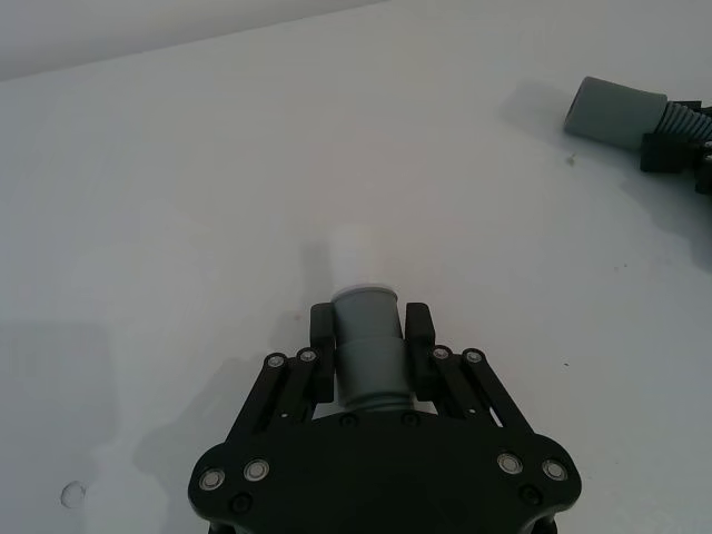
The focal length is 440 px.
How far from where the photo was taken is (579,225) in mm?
205

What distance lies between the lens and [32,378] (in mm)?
159

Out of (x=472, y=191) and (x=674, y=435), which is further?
(x=472, y=191)

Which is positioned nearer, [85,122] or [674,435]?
[674,435]

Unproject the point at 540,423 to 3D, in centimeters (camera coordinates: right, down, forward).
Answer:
(6.3, 5.6, 15.0)

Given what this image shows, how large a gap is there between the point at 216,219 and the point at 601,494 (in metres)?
0.185

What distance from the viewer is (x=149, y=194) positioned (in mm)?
219

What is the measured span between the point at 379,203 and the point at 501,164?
6.9 centimetres

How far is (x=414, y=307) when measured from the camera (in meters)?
0.159

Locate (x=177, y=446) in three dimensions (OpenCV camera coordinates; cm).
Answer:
(-6.1, 6.3, 14.7)

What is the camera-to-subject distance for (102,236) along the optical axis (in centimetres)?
20.0

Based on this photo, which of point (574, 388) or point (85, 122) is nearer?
point (574, 388)

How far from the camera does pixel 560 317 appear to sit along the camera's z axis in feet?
0.581

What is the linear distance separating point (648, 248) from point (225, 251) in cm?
18.9

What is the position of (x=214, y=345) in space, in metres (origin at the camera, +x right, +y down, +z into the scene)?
(-0.055, 0.033, 0.168)

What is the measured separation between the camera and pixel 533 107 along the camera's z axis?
9.94 inches

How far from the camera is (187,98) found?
269 mm

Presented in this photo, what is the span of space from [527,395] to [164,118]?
9.52 inches

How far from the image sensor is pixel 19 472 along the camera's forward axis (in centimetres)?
14.4

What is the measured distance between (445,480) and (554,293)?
0.120m

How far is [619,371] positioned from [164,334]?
0.173 meters
